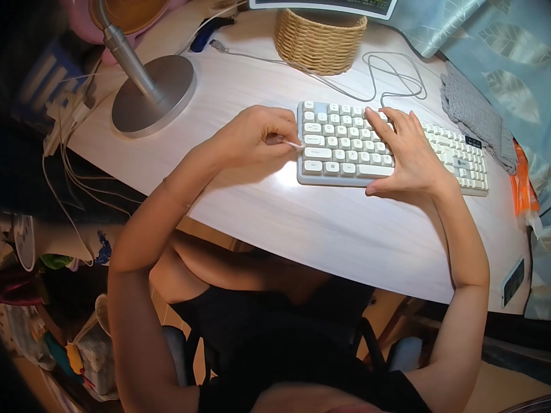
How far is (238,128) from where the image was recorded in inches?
8.79

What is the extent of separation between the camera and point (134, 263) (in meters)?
0.22

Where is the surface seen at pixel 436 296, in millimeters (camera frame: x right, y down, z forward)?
(276, 162, 263)

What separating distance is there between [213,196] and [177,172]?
6.3 centimetres

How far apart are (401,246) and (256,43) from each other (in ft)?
1.49

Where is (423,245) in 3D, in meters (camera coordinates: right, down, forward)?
(0.232, 0.064, 0.271)

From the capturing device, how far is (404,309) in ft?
3.17

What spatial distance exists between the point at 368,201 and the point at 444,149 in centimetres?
18.9

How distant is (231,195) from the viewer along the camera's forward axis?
0.28 m

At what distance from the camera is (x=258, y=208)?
0.28 m

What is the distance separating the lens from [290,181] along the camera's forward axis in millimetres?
286

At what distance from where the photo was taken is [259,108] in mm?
224

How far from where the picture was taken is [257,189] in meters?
0.28

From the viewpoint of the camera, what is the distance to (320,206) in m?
0.28

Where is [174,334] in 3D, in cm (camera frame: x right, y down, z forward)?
(-21.0, 25.5, 33.2)

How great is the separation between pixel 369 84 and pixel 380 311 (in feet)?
3.61

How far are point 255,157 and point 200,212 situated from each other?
109 millimetres
